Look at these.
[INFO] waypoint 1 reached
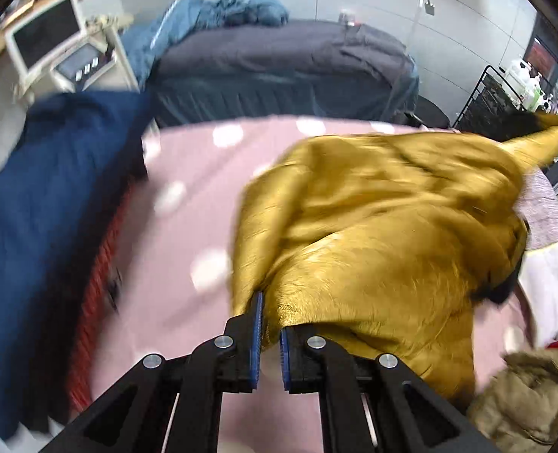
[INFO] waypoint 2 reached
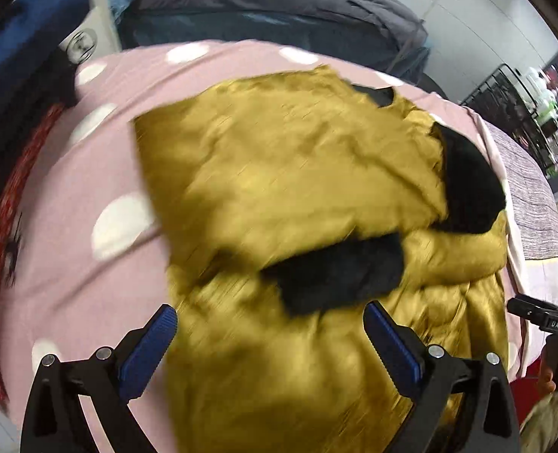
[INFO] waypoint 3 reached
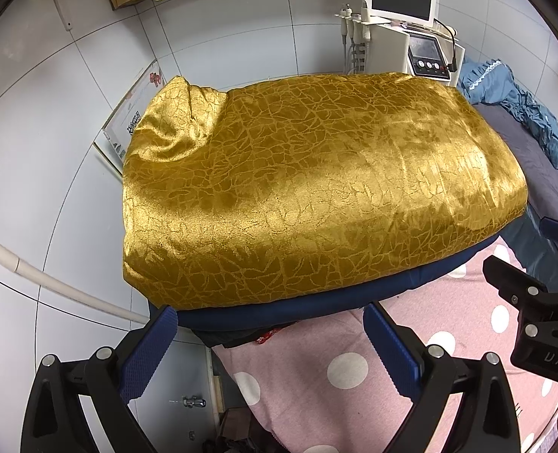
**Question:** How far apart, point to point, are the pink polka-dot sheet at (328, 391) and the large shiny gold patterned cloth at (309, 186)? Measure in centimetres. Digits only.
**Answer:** 35.6

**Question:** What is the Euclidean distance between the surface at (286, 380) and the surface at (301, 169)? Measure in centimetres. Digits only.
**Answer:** 35.4

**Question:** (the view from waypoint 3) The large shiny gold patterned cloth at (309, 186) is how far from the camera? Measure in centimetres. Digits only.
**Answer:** 16.5

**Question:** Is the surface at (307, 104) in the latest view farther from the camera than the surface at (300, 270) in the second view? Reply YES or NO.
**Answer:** YES

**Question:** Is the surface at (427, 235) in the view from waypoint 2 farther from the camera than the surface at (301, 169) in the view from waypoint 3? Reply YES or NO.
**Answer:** YES

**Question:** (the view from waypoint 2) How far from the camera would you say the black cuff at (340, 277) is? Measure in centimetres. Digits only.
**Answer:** 16.8

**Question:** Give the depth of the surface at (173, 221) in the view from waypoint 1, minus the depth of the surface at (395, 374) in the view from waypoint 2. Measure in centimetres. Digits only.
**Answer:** 35.6

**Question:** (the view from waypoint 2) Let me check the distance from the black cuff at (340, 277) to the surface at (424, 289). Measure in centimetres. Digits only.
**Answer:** 10.4

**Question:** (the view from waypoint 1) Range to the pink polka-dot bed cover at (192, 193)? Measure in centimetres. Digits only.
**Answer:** 45.0

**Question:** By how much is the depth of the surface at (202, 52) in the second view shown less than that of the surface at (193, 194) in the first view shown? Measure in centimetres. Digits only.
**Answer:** 16.2

